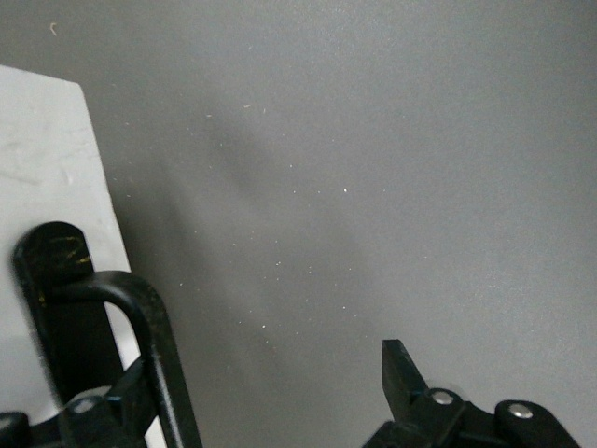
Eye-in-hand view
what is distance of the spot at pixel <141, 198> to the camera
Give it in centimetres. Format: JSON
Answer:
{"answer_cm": 28.5}
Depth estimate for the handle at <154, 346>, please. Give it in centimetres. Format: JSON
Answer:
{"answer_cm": 12.5}
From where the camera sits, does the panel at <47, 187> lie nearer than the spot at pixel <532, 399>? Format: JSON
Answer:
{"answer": true}
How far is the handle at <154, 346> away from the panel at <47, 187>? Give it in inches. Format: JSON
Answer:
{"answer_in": 3.0}
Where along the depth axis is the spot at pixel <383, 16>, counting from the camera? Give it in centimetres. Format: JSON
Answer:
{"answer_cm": 24.7}
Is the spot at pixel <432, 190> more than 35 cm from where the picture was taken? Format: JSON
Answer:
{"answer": false}
